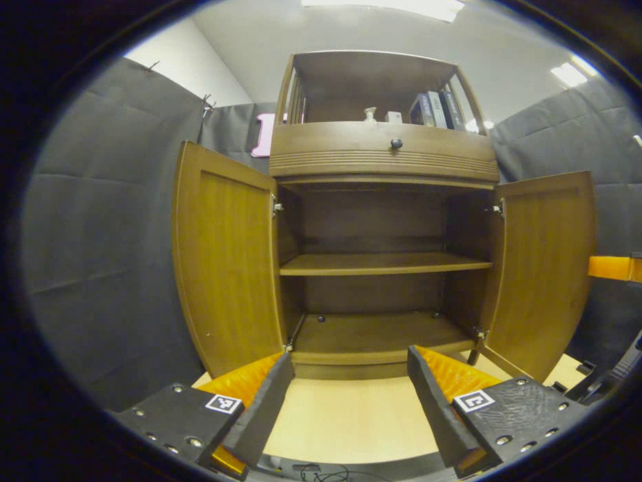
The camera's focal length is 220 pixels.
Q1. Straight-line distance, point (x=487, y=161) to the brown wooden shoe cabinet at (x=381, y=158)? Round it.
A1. From point (x=487, y=161) to the brown wooden shoe cabinet at (x=381, y=158) it is 26 centimetres.

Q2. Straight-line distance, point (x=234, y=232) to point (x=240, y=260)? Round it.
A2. From point (x=234, y=232) to point (x=240, y=260) it is 5 centimetres.

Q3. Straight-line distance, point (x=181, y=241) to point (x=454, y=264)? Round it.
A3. From point (x=181, y=241) to point (x=454, y=264) it is 50 centimetres.

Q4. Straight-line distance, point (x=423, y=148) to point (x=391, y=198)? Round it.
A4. From point (x=423, y=148) to point (x=391, y=198) it is 30 centimetres.

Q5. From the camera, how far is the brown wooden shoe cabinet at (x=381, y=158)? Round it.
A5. The brown wooden shoe cabinet at (x=381, y=158) is at a depth of 40 centimetres.

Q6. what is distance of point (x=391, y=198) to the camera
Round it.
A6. The photo places point (x=391, y=198) at a depth of 68 centimetres.

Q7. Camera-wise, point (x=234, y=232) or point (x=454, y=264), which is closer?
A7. Checking point (x=234, y=232) against point (x=454, y=264), the one with less depth is point (x=234, y=232).

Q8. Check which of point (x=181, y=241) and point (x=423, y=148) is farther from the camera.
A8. Of point (x=181, y=241) and point (x=423, y=148), the more distant from the viewpoint is point (x=423, y=148).

